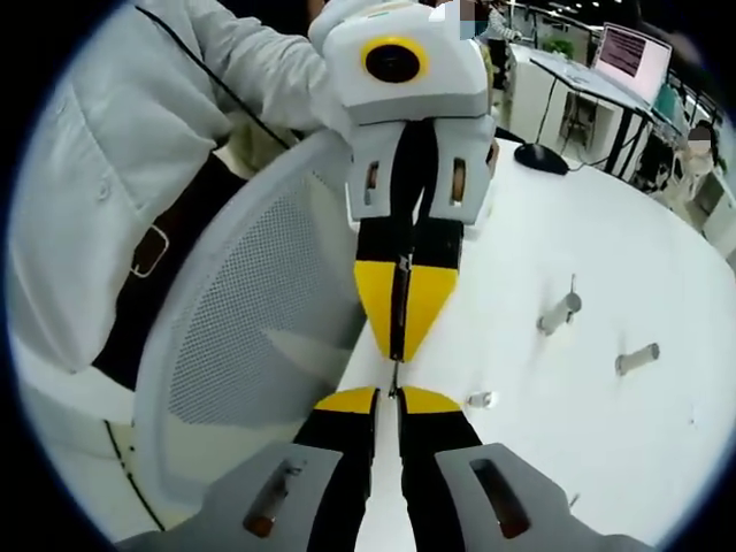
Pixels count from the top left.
the surface at (219, 266) rearward offset from the surface at (434, 84)	0.103 metres
3D dist the surface at (434, 84) to the surface at (317, 245)	0.206 metres
direct distance the surface at (209, 457)–the surface at (219, 266)	0.192 metres
